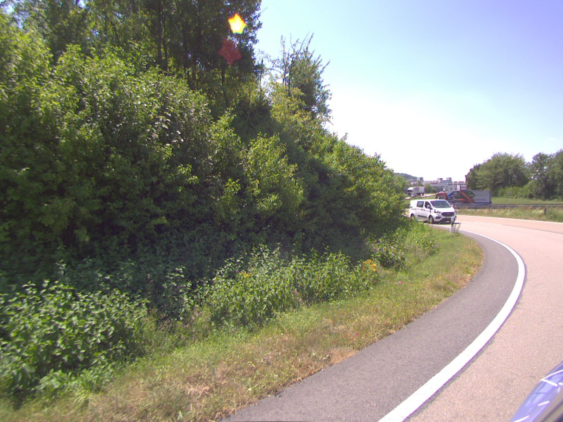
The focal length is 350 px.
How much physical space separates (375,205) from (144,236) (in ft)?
27.7

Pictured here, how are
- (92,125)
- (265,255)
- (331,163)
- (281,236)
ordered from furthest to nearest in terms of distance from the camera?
(331,163), (281,236), (265,255), (92,125)

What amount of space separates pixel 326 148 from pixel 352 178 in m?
6.60

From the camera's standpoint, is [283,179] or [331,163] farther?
[331,163]

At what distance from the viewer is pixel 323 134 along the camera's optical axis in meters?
16.9

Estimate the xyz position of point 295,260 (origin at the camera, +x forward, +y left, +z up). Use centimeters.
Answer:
(767, -30, -103)

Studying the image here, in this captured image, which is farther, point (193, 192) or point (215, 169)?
point (215, 169)

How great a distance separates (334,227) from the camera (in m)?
10.8

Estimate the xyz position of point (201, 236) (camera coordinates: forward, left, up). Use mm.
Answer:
(6714, 1543, -473)

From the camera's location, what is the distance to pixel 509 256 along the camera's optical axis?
11159 millimetres

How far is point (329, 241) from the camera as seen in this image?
10.2 metres

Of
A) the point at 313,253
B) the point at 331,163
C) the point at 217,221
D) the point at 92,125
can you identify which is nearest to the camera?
the point at 92,125

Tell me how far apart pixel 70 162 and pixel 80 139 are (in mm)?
420

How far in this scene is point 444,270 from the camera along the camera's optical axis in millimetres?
8499

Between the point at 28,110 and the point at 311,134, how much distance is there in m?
13.1

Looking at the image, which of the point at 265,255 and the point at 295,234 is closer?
the point at 265,255

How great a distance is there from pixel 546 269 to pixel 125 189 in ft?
32.3

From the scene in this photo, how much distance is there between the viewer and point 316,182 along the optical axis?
12524 mm

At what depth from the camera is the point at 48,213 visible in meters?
5.31

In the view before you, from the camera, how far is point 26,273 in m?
4.97

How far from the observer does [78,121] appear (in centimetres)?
553

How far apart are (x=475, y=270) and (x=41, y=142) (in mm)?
9670

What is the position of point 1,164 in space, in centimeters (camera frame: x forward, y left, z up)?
(488, 401, 64)
